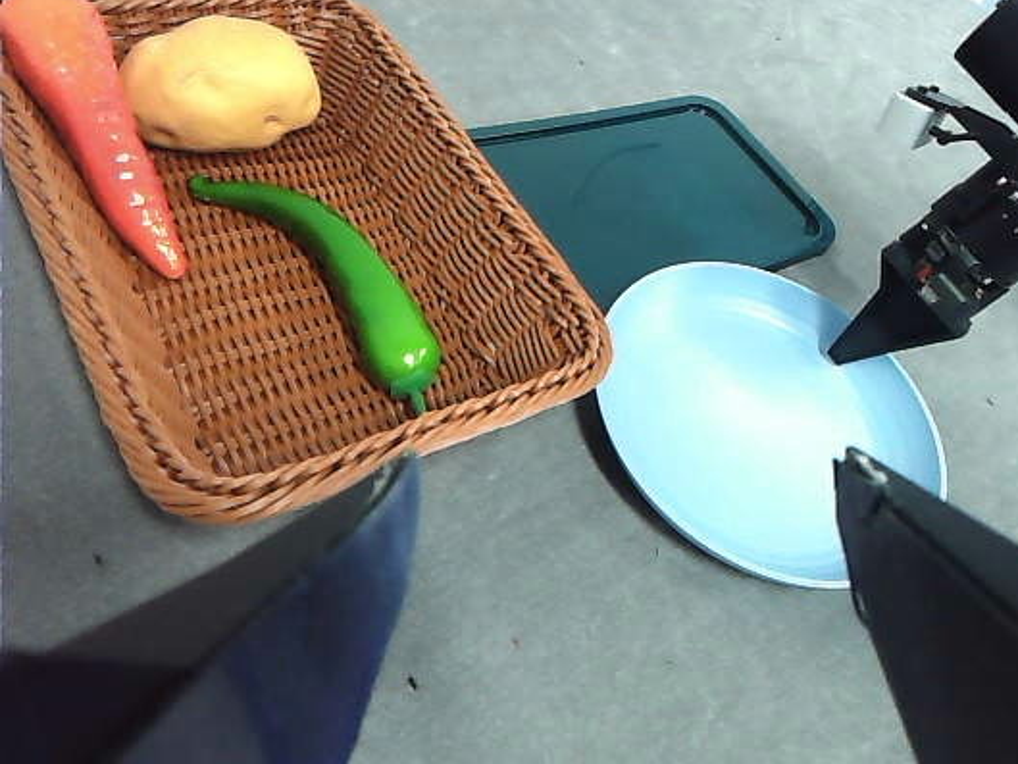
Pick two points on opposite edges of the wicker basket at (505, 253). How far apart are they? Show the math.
True span ≈ 20.4 cm
Edge pixels: (60, 307), (473, 142)
Span in pixels = sqrt((473 - 60)^2 + (307 - 142)^2) = 445 px
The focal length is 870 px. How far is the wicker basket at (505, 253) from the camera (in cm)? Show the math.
Depth = focal length * true span / span in pixels = 870 * 20.4 / 445 = 39.9 cm
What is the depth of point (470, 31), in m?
0.626
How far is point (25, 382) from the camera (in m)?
0.351
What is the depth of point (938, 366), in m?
0.559
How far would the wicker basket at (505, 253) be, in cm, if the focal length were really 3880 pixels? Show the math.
Depth = focal length * true span / span in pixels = 3880 * 20.4 / 445 = 177.9 cm
